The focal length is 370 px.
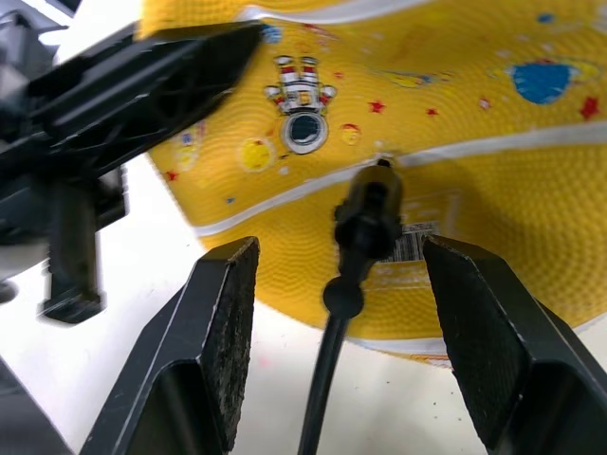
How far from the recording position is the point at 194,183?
0.14m

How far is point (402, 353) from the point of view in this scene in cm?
12.3

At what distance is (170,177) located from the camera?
0.13 meters

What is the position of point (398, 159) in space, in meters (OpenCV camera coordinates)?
(0.032, -0.022, 0.126)

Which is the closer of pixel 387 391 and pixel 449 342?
pixel 449 342

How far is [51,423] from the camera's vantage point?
1.028ft

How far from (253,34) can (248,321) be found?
0.09 meters

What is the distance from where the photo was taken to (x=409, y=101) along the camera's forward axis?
0.378 ft

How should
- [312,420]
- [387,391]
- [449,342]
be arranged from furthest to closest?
1. [387,391]
2. [312,420]
3. [449,342]

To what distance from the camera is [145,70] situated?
103 millimetres

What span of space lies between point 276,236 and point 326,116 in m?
0.05

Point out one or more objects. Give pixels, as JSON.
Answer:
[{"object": "needle", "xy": [370, 203]}]

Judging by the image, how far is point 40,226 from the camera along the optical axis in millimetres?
114

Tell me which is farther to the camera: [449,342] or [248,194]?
[248,194]

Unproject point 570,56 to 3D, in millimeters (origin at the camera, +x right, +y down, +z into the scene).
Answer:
(58, -36, 80)

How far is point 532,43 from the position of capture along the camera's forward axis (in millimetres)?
83

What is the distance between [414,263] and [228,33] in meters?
0.09

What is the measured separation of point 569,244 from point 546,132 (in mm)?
28
